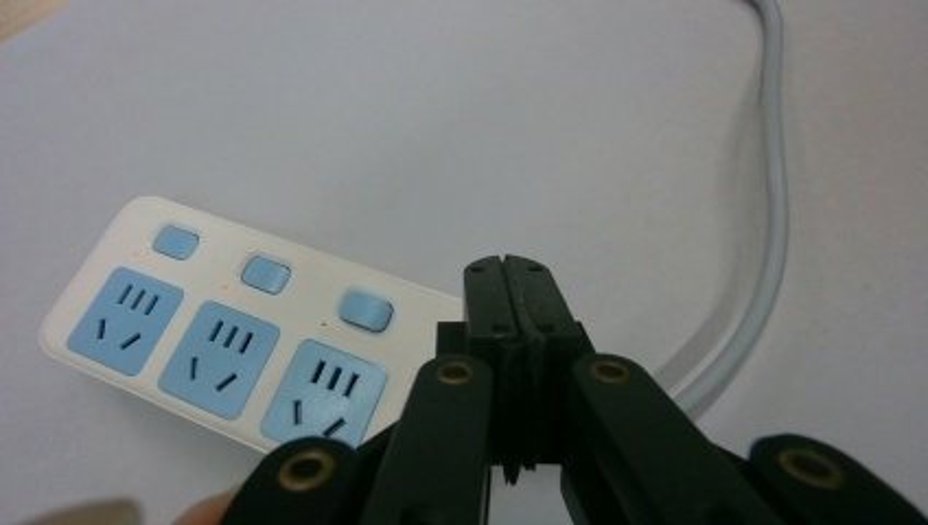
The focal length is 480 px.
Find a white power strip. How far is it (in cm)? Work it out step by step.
Location: (259, 333)
Edge pixels: (215, 429), (280, 239)
Apparent span = sqrt((280 - 215)^2 + (429 - 239)^2) = 201 px
Real span ≈ 7.1 cm
Depth = focal length * real span / apparent span = 480 * 7.1 / 201 = 17.0 cm
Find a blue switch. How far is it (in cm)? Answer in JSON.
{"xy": [265, 276], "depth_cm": 17.8}
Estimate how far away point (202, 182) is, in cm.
23.5
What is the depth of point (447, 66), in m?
0.249
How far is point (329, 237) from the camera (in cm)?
21.7
